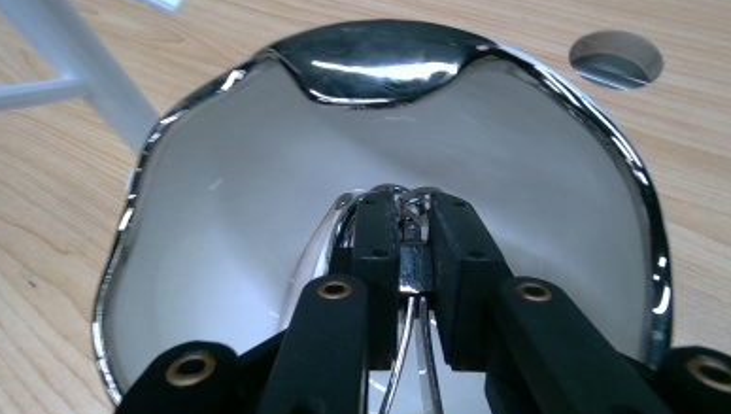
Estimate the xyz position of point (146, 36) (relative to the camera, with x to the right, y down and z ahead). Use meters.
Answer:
(-0.164, -0.127, 0.312)

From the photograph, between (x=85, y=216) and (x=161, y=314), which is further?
(x=85, y=216)

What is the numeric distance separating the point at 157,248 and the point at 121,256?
0.011 meters

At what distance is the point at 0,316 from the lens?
20.8cm

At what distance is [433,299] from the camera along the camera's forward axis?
95mm

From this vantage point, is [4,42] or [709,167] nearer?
[709,167]

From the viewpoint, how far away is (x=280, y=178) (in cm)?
14.6

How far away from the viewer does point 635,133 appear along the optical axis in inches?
8.07

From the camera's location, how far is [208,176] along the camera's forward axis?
126mm

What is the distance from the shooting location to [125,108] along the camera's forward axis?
0.170m

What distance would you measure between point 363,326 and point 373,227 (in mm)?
31

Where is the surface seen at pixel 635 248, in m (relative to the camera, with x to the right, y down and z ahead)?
(0.057, 0.009, 0.084)

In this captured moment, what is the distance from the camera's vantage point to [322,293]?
72mm

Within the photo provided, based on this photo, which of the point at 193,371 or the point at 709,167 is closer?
the point at 193,371

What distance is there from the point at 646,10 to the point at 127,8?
0.378 m

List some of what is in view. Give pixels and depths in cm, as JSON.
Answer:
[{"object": "post", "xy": [82, 63], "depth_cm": 15.0}]

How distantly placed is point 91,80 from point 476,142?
141 mm

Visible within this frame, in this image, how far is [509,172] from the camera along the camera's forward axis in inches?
4.47
